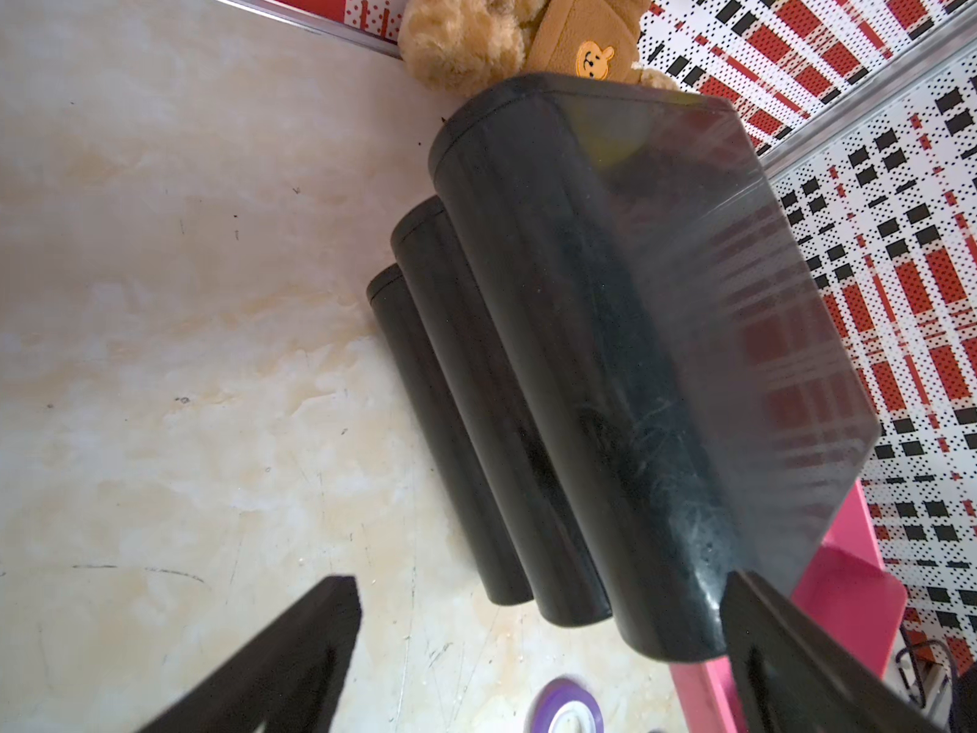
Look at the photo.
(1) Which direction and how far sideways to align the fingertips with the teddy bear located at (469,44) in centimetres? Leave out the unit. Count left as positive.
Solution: +4.5
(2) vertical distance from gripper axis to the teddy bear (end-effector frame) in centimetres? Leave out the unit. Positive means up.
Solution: +14.3
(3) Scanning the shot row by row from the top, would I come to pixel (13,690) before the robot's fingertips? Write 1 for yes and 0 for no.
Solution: 0
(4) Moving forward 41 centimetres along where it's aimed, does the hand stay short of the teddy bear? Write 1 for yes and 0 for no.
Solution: 0
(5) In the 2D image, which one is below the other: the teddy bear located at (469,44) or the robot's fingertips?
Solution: the robot's fingertips
